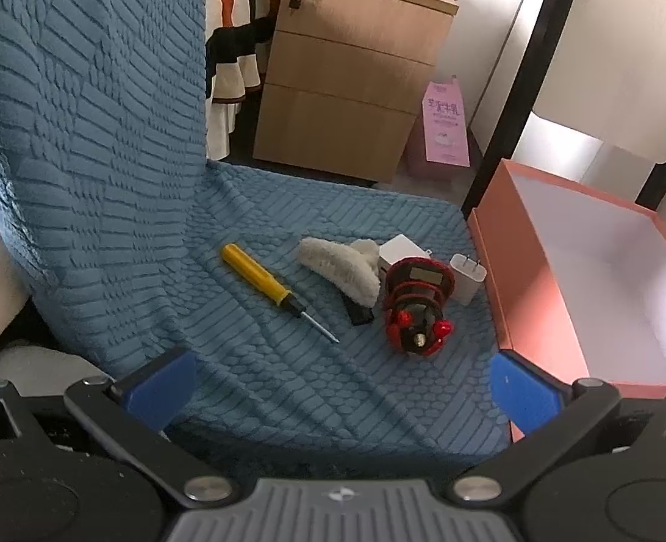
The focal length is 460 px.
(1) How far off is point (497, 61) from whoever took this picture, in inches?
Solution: Roughly 60.1 in
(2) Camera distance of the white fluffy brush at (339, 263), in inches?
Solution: Roughly 20.3 in
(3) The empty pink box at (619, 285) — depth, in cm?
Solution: Roughly 67.1 cm
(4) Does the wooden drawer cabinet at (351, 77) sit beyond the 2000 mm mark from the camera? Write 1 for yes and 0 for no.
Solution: 0
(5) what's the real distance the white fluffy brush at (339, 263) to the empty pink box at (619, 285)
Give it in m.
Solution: Roughly 0.510 m
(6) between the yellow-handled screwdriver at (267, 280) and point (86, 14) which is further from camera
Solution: The yellow-handled screwdriver at (267, 280)
